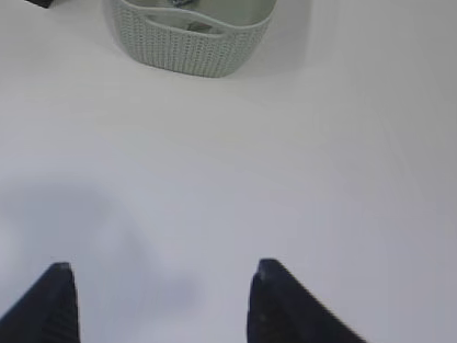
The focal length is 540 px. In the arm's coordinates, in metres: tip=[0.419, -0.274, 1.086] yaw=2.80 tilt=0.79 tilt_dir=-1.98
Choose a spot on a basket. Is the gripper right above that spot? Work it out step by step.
Basket: pixel (204, 38)
Where the gripper would land: (125, 339)
Offset right in the picture ≈ 0.063 m
Offset up in the picture ≈ 0.239 m
Picture right, in the arm's axes = (cos(yaw), sin(yaw)) = (cos(2.80), sin(2.80)) = (-0.942, 0.335)
Picture up, in the arm's axes = (-sin(yaw), cos(yaw)) = (-0.335, -0.942)
Move = offset right × picture right + offset up × picture up = 0.063 × (-0.942, 0.335) + 0.239 × (-0.335, -0.942) = (-0.139, -0.204) m
Goal = tip + move = (0.419, -0.274) + (-0.139, -0.204) = (0.280, -0.478) m
Length of the move = √((-0.139)² + (-0.204)²) = 0.247 m
Lined up (within 0.02 m)? 0.247 ≥ 0.02, so no
